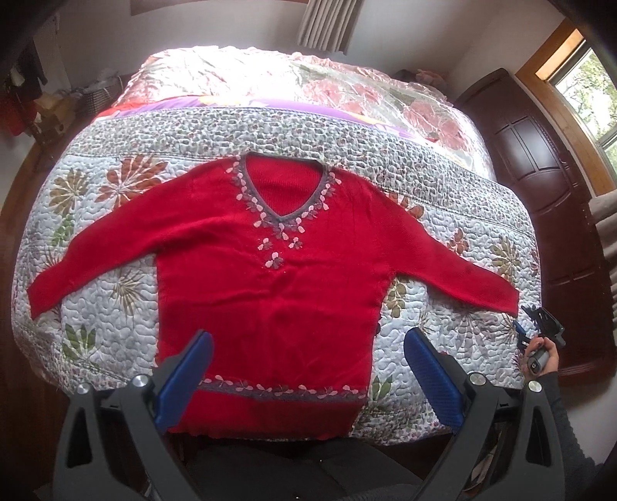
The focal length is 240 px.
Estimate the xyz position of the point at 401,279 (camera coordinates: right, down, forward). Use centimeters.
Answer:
(19.1, 3.7, 46.1)

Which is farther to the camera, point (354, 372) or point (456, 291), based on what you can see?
point (456, 291)

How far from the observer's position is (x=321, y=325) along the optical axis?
1.307ft

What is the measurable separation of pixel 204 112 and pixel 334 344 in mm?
597

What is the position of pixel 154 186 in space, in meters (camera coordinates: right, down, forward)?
(-0.323, -0.158, 0.402)

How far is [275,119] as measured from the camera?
46.7cm

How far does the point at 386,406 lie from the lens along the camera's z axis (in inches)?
15.64

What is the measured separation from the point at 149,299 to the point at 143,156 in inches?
13.01

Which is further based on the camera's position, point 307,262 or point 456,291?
point 456,291

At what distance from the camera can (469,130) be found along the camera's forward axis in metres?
0.903

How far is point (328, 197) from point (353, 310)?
226mm

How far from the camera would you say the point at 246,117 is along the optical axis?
46.1cm

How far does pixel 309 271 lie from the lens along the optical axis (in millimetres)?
420

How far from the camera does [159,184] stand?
0.405 m

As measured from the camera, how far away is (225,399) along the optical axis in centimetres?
34.9

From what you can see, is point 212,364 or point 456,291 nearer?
point 212,364

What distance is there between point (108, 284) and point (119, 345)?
0.120 meters
